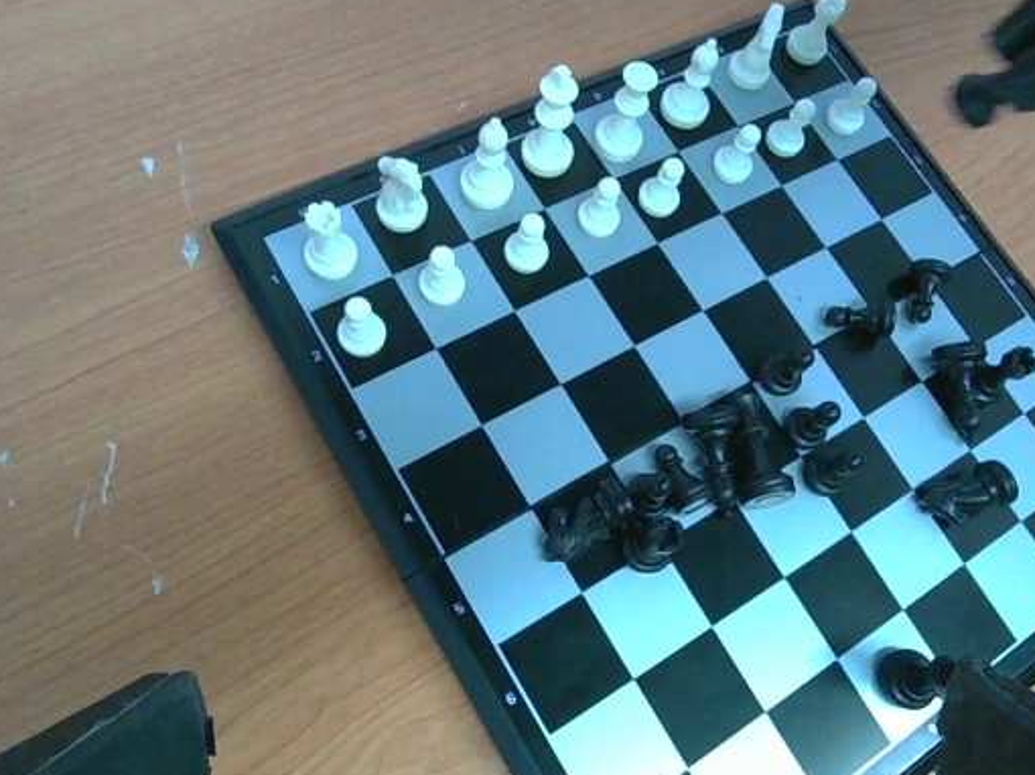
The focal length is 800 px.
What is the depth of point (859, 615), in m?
0.270
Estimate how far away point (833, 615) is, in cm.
26.8
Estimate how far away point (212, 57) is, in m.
0.311
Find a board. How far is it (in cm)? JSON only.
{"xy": [693, 727], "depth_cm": 24.9}
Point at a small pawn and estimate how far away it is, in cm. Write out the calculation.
Pixel: (733, 159)
Edges: (719, 177), (759, 137)
Apparent size = √((759 - 719)² + (177 - 137)²) = 57 px
Actual size ≈ 2.1 cm
Depth = focal length × actual size / apparent size = 800 × 2.1 / 57 = 29.5 cm
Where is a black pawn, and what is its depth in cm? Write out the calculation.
Pixel: (806, 423)
Edges: (789, 435), (838, 411)
Apparent size = √((838 - 789)² + (435 - 411)²) = 55 px
Actual size ≈ 2.0 cm
Depth = focal length × actual size / apparent size = 800 × 2.0 / 55 = 29.1 cm
